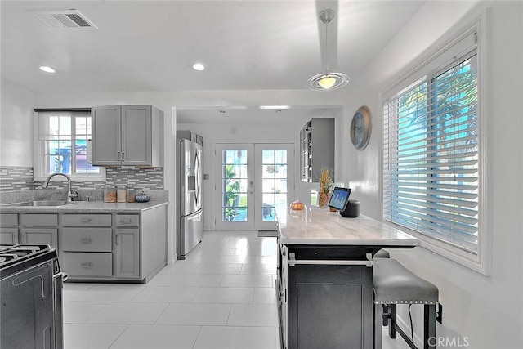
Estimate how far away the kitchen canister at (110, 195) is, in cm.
360.5
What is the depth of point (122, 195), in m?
3.629
